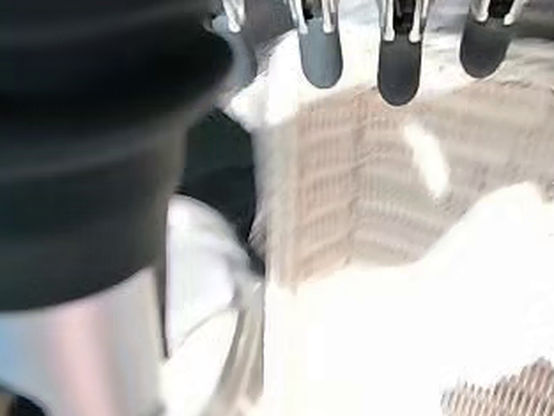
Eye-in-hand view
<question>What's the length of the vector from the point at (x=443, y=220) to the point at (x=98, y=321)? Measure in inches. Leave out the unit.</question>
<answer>13</answer>
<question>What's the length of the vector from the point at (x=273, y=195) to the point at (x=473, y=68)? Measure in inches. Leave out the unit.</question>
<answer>8</answer>
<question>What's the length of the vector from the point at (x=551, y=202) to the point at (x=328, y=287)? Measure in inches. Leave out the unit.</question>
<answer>7</answer>
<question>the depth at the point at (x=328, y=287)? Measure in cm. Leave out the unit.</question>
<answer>41</answer>
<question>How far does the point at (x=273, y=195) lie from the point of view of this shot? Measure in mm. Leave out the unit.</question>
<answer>349</answer>
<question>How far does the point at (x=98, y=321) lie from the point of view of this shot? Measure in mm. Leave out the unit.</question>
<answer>76</answer>
